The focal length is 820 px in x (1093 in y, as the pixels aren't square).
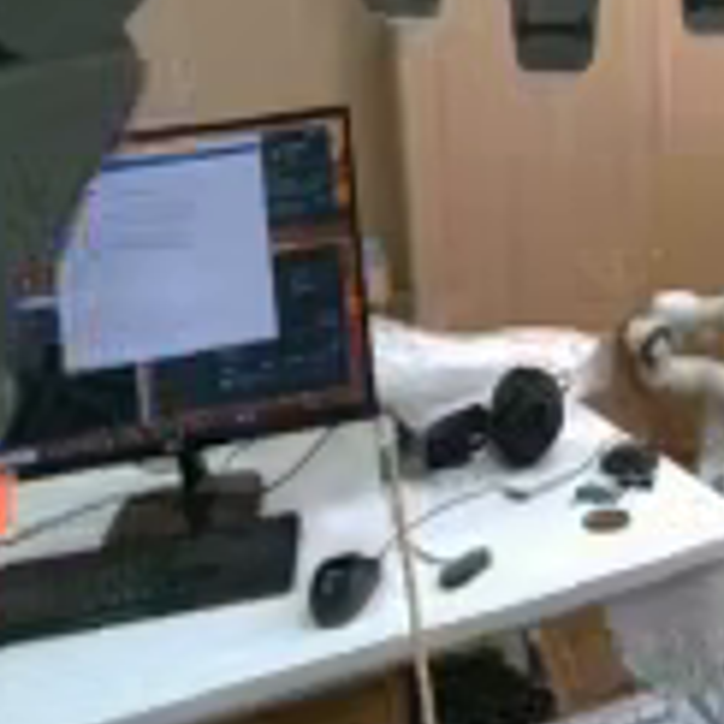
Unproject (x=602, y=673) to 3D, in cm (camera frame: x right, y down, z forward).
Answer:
(65.0, 63.9, 214.5)

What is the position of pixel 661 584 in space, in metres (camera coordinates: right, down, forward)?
(0.325, 0.184, 0.852)

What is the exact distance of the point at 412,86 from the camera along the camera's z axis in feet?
8.30

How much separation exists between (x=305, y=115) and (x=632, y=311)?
6.460ft

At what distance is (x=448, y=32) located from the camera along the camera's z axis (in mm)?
2540

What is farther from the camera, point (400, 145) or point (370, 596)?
point (400, 145)

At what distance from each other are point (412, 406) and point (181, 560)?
373 millimetres

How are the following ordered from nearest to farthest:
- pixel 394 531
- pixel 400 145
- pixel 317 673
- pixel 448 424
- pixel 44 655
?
1. pixel 317 673
2. pixel 44 655
3. pixel 394 531
4. pixel 448 424
5. pixel 400 145

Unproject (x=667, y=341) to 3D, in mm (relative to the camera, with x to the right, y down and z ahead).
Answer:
(1023, -52, 2617)

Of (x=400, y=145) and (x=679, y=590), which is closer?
(x=679, y=590)

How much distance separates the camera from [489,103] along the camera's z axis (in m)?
2.59

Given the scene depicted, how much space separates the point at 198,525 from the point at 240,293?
230mm

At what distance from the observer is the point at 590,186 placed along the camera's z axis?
8.863 ft

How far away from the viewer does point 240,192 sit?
110.4cm

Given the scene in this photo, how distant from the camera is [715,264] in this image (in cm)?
286.3

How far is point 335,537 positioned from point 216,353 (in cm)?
25.0

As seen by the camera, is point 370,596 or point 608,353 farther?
point 608,353

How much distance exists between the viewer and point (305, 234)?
1103 millimetres

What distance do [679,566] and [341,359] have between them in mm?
483

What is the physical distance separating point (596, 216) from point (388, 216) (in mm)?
713

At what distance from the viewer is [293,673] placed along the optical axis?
0.78 meters

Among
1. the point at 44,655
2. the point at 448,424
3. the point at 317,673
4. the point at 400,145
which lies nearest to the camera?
the point at 317,673

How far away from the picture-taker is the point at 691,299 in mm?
2671
